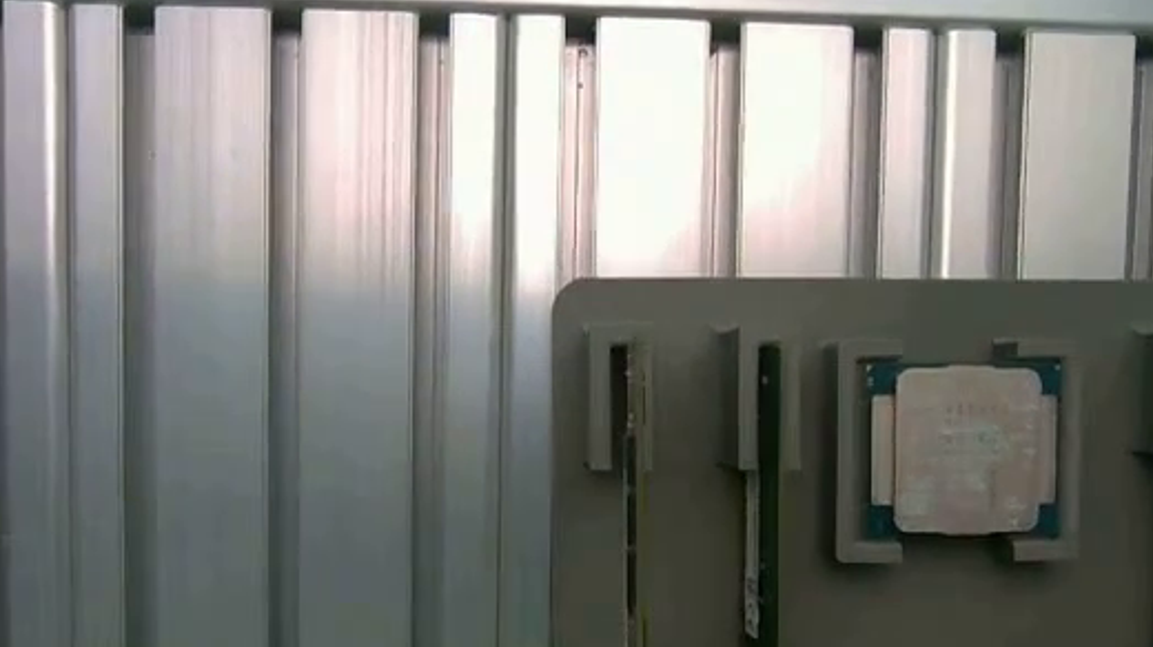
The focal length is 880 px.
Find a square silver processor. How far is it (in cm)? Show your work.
Position in the image: (974, 437)
Endpoints: (973, 366), (973, 535)
Size in pixels = 535 - 366 = 169 px
Physical size ~ 4.3 cm
Depth = focal length * physical size / size in pixels = 880 * 4.3 / 169 = 22.4 cm
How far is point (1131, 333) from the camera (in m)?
0.238
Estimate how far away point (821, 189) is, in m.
0.241
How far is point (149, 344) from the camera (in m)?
0.238
